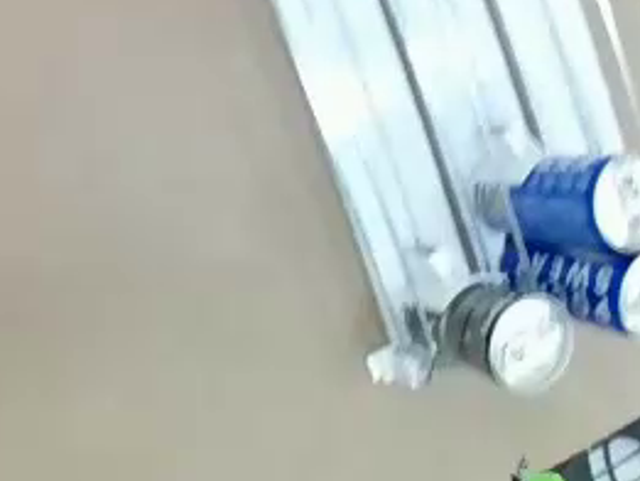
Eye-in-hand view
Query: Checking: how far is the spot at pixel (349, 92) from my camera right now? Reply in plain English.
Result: That's 21.3 inches.
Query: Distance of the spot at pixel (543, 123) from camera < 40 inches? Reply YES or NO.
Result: YES
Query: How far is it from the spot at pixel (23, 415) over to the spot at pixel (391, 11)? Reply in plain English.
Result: Close to 13.2 inches.
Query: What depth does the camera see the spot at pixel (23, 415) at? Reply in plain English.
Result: The camera is 19.6 inches from the spot at pixel (23, 415).
